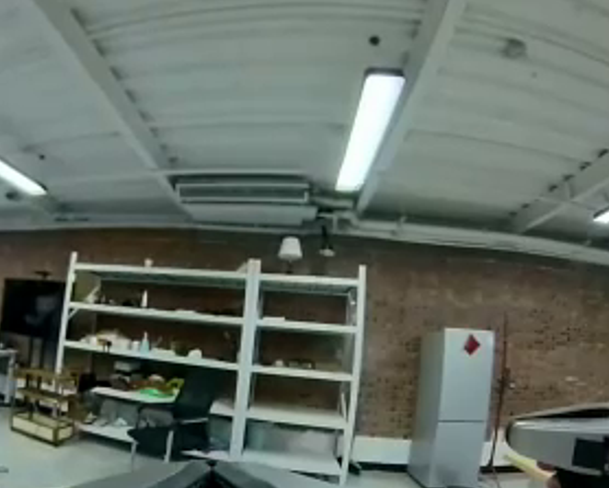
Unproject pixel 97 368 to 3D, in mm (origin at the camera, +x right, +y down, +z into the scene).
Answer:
(-2238, 1356, 2971)

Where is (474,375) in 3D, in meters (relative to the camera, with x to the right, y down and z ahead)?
(1.612, 1.131, 2.905)

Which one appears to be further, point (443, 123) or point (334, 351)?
point (334, 351)

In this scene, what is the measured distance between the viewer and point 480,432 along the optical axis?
2.752 meters

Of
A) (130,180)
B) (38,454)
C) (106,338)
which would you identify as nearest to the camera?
(38,454)

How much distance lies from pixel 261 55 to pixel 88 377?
3.259 meters

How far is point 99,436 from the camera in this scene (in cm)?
255.1

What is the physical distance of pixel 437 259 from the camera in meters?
3.845

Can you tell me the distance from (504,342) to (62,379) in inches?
180.16

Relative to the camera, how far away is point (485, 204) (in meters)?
3.713

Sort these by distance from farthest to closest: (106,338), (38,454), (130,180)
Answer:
(130,180), (106,338), (38,454)

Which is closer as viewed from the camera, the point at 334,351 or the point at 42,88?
the point at 42,88

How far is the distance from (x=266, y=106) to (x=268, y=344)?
2.274 metres

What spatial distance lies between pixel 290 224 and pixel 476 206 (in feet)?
6.914

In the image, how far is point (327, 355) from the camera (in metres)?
3.368

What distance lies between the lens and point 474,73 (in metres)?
1.999

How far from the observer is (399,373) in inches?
134.23

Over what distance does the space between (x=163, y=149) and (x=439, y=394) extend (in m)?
3.335

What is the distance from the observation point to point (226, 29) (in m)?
1.703

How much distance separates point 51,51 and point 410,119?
226.6 cm

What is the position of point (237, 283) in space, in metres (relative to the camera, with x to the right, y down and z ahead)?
(-0.654, 0.387, 3.247)

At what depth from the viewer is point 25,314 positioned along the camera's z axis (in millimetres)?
2904

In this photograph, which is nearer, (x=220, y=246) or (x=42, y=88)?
(x=42, y=88)
